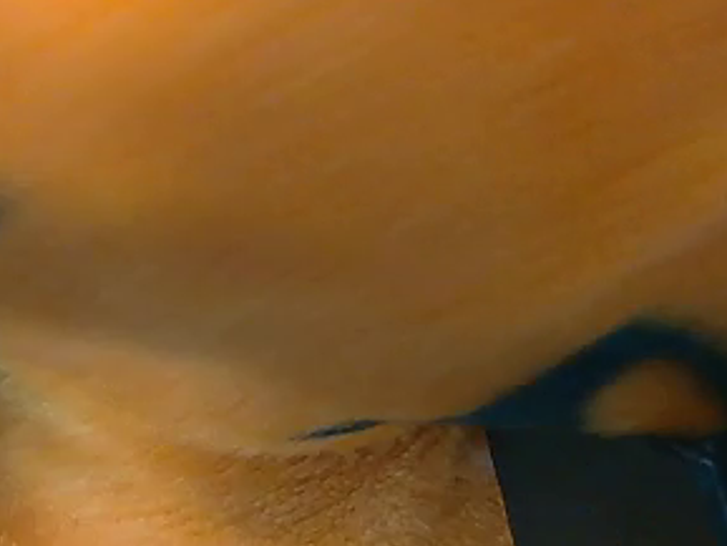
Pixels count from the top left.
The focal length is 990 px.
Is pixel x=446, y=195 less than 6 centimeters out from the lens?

no

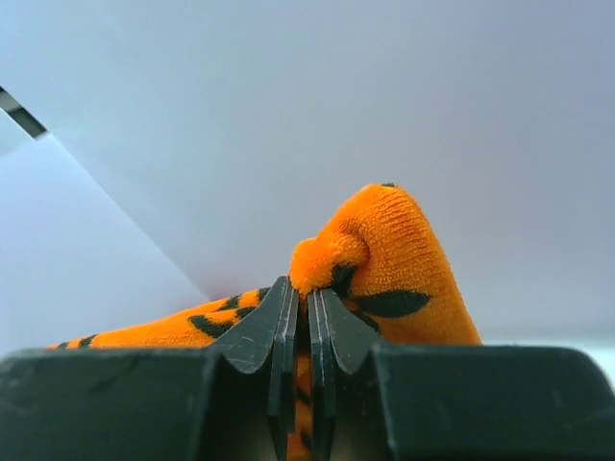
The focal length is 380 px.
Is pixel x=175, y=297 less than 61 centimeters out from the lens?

no

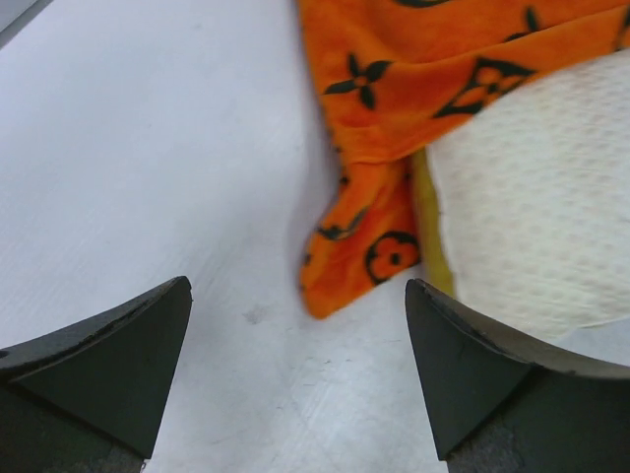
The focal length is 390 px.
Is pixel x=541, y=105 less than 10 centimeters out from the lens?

no

